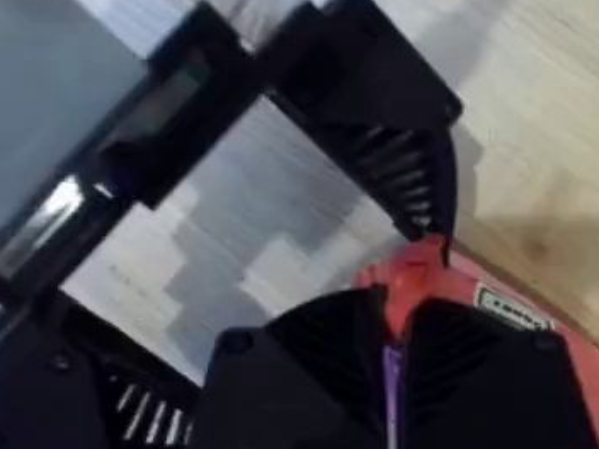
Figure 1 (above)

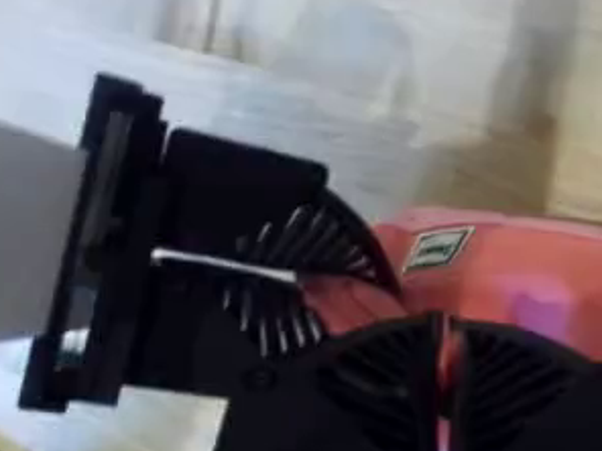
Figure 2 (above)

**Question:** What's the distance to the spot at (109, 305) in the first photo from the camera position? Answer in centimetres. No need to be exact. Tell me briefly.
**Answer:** The depth is 35 cm.

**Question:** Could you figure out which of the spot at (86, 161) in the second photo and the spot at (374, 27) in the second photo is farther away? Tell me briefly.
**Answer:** That would be the spot at (374, 27) in the second photo.

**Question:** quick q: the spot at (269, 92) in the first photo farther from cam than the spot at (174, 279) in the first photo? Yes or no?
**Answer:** no

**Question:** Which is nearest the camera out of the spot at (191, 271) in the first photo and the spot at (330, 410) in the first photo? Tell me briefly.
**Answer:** The spot at (330, 410) in the first photo, by the look of it.

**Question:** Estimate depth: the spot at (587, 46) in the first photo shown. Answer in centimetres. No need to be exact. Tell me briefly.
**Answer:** It's 29 cm away.

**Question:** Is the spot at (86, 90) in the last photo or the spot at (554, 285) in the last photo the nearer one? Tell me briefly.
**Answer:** The spot at (554, 285) in the last photo, it seems.

